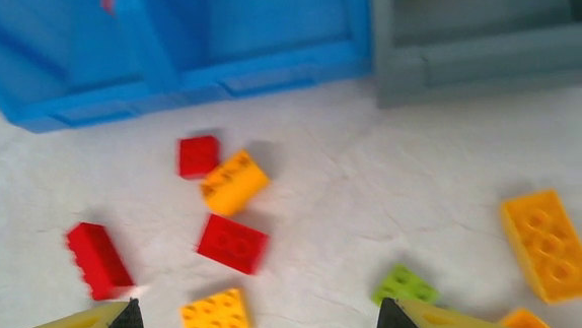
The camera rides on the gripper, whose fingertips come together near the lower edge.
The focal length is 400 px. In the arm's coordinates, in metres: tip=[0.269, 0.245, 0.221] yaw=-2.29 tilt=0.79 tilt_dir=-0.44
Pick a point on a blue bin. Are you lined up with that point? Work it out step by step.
Blue bin: pixel (231, 12)
Spot straight below the gripper: (336, 299)
Gap right in the picture: about -0.076 m
Gap up in the picture: about 0.252 m
Picture right, in the arm's axes = (cos(yaw), sin(yaw)) = (cos(-2.29), sin(-2.29)) = (-0.659, -0.752)
Picture up, in the arm's axes = (-sin(yaw), cos(yaw)) = (0.752, -0.659)
Move = gap right * picture right + gap up * picture up = -0.076 * (-0.659, -0.752) + 0.252 * (0.752, -0.659) = (0.240, -0.109) m
Goal = tip + move = (0.269, 0.245) + (0.240, -0.109) = (0.509, 0.136) m
Length of the move = sqrt(0.240^2 + (-0.109)^2) = 0.264 m
Lined up (within 0.02 m)? 0.264 >= 0.02, so no
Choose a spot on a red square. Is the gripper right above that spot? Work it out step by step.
Red square: pixel (238, 246)
Spot straight below the gripper: (336, 299)
Gap right in the picture: about -0.065 m
Gap up in the picture: about 0.038 m
Picture right, in the arm's axes = (cos(yaw), sin(yaw)) = (cos(-2.29), sin(-2.29)) = (-0.659, -0.752)
Picture up, in the arm's axes = (-sin(yaw), cos(yaw)) = (0.752, -0.659)
Move = gap right * picture right + gap up * picture up = -0.065 * (-0.659, -0.752) + 0.038 * (0.752, -0.659) = (0.071, 0.024) m
Goal = tip + move = (0.269, 0.245) + (0.071, 0.024) = (0.340, 0.269) m
Length of the move = sqrt(0.071^2 + 0.024^2) = 0.075 m
Lined up (within 0.02 m)? 0.075 >= 0.02, so no
